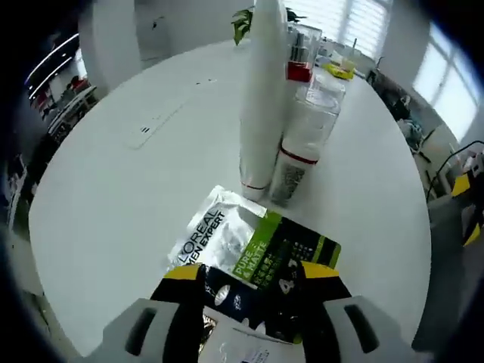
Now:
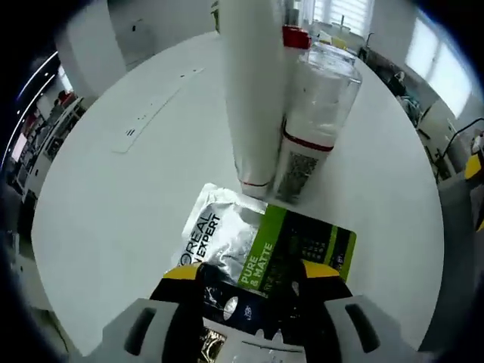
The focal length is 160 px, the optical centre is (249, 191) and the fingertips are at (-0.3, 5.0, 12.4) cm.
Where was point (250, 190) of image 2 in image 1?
[251, 193]
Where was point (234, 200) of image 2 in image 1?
[239, 203]
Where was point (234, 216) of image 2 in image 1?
[237, 216]
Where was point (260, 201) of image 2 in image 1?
[260, 206]
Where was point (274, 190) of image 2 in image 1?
[269, 193]
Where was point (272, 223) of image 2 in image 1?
[268, 225]
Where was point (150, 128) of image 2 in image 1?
[164, 129]
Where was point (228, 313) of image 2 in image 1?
[219, 299]
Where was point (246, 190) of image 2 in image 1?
[247, 193]
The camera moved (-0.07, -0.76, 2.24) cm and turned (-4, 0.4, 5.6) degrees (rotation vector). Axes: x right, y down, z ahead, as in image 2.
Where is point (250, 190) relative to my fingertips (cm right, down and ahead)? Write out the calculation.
Same point in image 1: (251, 193)
Lens distortion: small
Without the rotation = (251, 193) rotated by (4, -0.4, -5.6) degrees = (250, 182)
Parallax in y = 182 - 190 = -8 px, too small to triangulate
Estimated depth ≈ 12.9 cm
Right of the camera = (x - centre x) * depth / focal length = (250 - 249) * 12.9 / 160 = 0.1 cm
Down from the camera = (y - centre y) * depth / focal length = (190 - 191) * 12.9 / 160 = -0.1 cm
Offset = (right, down, depth) - fingertips = (0.1, -0.1, 12.9) - (-0.3, 5.0, 12.4) = (0.4, -5.1, 0.5) cm
Would closing now pinch that exact spot? no
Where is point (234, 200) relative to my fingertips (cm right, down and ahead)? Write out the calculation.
Same point in image 1: (239, 203)
Lens distortion: small
Without the rotation = (239, 203) rotated by (4, -0.4, -5.6) degrees = (239, 193)
Parallax in y = 193 - 200 = -7 px, too small to triangulate
Estimated depth ≈ 14.4 cm
Right of the camera = (x - centre x) * depth / focal length = (234 - 249) * 14.4 / 160 = -1.4 cm
Down from the camera = (y - centre y) * depth / focal length = (200 - 191) * 14.4 / 160 = 0.8 cm
Offset = (right, down, depth) - fingertips = (-1.4, 0.8, 14.4) - (-0.3, 5.0, 12.4) = (-1.1, -4.2, 2.0) cm
Would closing now pinch that exact spot? no
